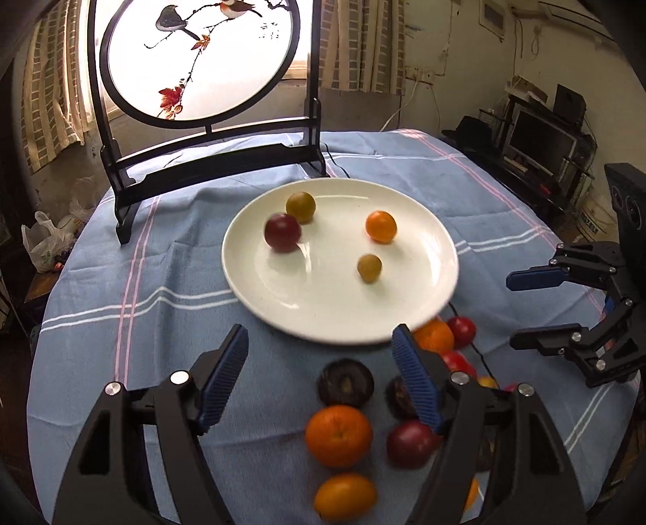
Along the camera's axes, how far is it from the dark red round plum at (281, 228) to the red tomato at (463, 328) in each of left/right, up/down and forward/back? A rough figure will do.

right 17 cm; down 10 cm; back 7 cm

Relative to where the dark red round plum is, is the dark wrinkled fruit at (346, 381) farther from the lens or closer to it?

closer

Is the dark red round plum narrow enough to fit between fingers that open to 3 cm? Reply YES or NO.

NO

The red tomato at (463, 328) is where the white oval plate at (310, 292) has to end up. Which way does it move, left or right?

right

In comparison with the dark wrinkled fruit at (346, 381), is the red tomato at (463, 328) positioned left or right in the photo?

right

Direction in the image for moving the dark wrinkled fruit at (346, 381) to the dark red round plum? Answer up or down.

up

